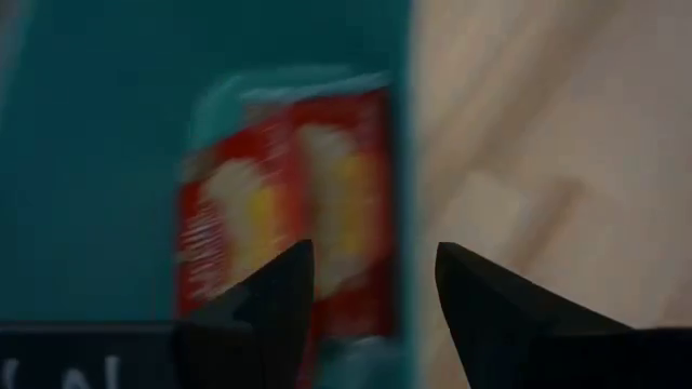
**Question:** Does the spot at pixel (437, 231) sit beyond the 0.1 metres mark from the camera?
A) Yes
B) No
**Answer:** A) Yes

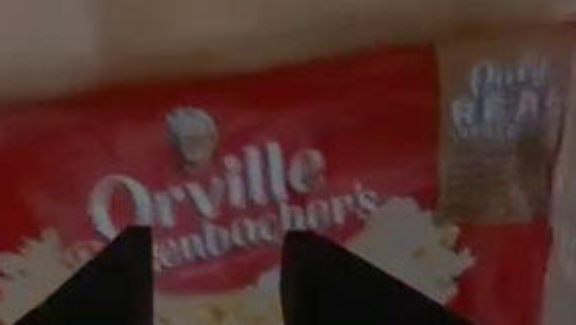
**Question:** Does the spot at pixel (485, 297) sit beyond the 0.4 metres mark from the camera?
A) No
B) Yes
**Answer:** A) No

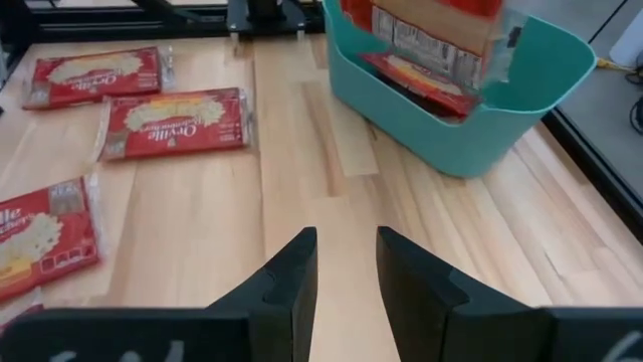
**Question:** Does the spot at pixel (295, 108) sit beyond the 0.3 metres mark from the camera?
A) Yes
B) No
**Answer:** A) Yes

